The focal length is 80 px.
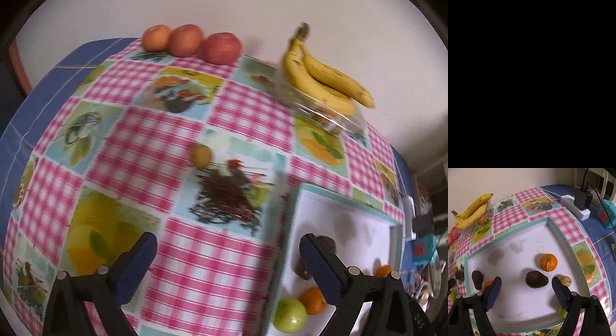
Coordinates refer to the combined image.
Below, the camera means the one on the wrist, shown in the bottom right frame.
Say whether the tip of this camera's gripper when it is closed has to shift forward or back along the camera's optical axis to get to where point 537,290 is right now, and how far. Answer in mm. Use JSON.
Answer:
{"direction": "forward", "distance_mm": 27}

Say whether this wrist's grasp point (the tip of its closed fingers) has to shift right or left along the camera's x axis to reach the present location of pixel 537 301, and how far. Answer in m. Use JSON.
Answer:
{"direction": "right", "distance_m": 0.023}

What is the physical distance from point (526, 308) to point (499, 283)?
100mm

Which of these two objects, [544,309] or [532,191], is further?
[532,191]

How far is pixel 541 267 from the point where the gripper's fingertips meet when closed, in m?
0.040

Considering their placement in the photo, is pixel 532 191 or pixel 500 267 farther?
pixel 532 191

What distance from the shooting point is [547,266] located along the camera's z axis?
139mm

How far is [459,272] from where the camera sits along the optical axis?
0.191m

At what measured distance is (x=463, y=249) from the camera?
24.5 centimetres

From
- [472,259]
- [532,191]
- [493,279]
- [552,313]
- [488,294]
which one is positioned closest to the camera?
[488,294]

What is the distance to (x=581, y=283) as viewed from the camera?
13.6 cm

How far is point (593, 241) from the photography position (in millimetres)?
173

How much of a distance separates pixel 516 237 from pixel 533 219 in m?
0.075

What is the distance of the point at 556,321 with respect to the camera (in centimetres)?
10.7

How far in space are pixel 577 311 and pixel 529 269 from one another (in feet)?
0.450

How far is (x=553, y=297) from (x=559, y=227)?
17.6cm

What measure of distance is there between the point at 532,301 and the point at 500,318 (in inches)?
4.04

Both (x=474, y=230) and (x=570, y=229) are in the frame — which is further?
(x=474, y=230)

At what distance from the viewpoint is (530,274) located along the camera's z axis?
14.4 cm

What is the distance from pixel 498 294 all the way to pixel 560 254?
17.8 centimetres

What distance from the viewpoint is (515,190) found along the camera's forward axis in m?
0.318

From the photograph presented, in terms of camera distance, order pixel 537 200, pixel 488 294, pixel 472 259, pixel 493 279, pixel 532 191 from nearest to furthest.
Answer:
1. pixel 488 294
2. pixel 493 279
3. pixel 472 259
4. pixel 537 200
5. pixel 532 191

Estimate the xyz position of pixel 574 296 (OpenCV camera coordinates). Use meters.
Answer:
(0.046, 0.045, 0.065)

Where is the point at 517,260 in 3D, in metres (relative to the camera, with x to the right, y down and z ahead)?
(-0.035, 0.020, 0.186)

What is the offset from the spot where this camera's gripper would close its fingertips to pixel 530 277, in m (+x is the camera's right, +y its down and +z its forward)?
(0.006, 0.003, 0.014)

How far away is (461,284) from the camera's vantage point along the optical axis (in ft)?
0.635

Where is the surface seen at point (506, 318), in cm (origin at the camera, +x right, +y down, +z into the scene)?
(-6.0, 16.3, 13.5)
